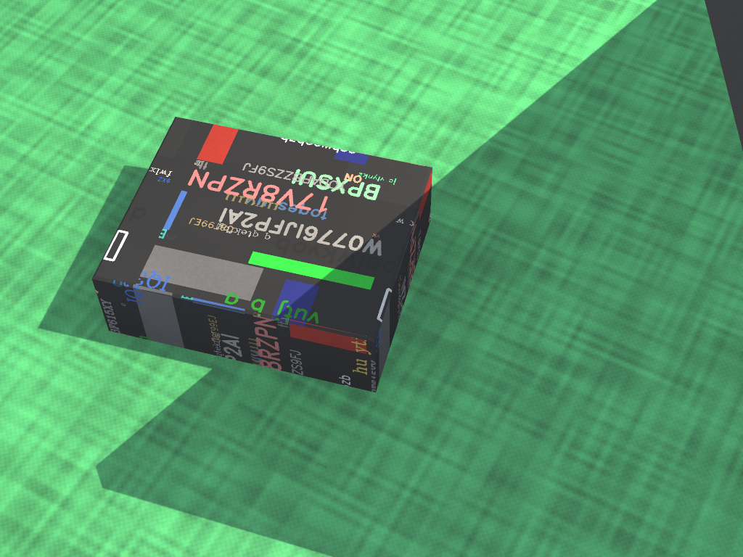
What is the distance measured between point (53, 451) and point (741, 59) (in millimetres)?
220

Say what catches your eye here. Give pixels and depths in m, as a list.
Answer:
- box (268,252): 0.344 m

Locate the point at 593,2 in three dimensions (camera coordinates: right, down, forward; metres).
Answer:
(0.083, -0.103, 0.448)

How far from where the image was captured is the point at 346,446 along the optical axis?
1.109ft

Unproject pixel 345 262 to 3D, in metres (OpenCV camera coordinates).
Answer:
(-0.007, -0.004, 0.342)

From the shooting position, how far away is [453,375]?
1.154 ft

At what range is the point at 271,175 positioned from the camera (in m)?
0.362

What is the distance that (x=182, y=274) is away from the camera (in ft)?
1.115

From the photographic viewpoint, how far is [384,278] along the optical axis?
1.110ft

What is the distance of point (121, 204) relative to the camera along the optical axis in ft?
1.285

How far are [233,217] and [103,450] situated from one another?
0.248ft

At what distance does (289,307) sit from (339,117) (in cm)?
10.4

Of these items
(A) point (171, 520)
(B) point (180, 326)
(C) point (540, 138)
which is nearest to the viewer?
(A) point (171, 520)

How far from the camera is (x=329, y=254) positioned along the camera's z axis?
1.128 ft

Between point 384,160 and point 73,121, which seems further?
point 73,121

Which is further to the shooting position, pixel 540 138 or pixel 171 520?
pixel 540 138

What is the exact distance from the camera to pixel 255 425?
342 mm

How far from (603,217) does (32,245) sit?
0.597 ft
